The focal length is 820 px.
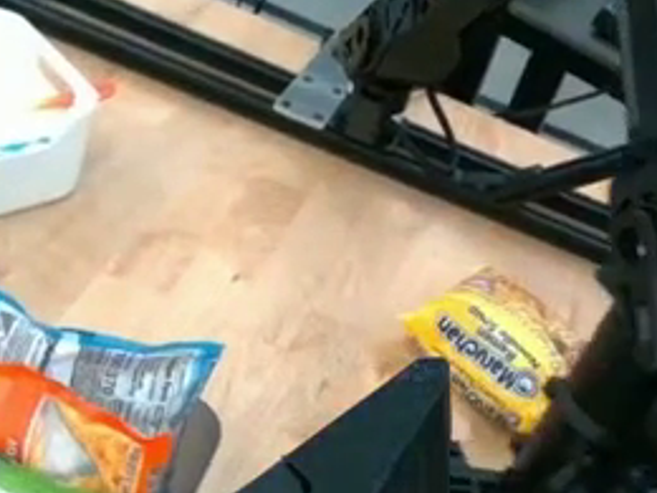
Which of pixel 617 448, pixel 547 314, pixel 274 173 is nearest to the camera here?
pixel 617 448

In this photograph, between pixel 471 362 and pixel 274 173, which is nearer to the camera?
pixel 471 362

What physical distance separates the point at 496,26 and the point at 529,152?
0.201 m

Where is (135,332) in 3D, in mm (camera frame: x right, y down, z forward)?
(-123, 57, 578)

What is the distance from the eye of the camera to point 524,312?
621 millimetres

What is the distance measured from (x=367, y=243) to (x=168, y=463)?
0.341 meters

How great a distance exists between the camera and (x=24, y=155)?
1.958 ft

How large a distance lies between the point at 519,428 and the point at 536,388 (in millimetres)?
31

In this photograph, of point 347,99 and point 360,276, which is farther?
point 347,99

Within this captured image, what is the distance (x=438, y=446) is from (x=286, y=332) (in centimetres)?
51.8

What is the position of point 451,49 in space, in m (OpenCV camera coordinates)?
(0.103, -0.164, 0.672)

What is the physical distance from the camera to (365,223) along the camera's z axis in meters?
0.715

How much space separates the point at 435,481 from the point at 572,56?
0.945m

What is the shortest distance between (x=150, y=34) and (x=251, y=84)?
10.8cm

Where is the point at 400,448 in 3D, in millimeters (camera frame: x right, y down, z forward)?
(7, 19, 77)

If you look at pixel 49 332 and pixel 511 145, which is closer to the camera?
pixel 49 332

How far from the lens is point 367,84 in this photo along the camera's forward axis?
2.419ft

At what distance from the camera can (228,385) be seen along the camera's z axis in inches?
22.12

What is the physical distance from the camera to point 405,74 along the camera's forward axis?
0.714 m

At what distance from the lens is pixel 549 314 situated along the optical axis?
0.638 m

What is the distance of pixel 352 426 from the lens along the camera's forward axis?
0.084 meters

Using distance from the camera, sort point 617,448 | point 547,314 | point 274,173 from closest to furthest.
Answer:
point 617,448
point 547,314
point 274,173

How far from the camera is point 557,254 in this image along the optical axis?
2.448 ft
